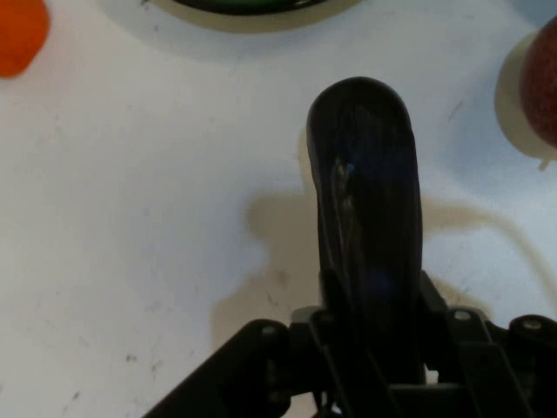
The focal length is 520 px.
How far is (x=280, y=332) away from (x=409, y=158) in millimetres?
71

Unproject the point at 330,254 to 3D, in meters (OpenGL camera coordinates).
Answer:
(0.016, -0.015, -0.165)

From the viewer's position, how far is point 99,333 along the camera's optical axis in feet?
1.011

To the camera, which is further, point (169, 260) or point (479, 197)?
point (169, 260)

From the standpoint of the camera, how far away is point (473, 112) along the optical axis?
0.267m

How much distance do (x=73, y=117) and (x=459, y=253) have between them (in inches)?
9.19

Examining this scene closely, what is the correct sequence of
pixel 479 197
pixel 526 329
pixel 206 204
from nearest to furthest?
1. pixel 526 329
2. pixel 479 197
3. pixel 206 204

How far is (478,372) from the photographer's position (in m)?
0.103

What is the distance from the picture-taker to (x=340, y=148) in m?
0.165

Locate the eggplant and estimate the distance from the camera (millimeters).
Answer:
(369, 217), 160 millimeters

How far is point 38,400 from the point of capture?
0.315 metres

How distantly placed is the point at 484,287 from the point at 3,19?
29.1 cm

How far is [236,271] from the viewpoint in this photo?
0.291 metres

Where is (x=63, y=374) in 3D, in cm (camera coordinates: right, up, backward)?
(-12.7, -9.8, -31.3)

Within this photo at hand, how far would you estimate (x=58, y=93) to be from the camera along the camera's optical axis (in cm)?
32.1

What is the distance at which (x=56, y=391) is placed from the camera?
1.027ft

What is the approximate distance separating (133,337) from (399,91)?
201 mm

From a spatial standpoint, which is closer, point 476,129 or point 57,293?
point 476,129
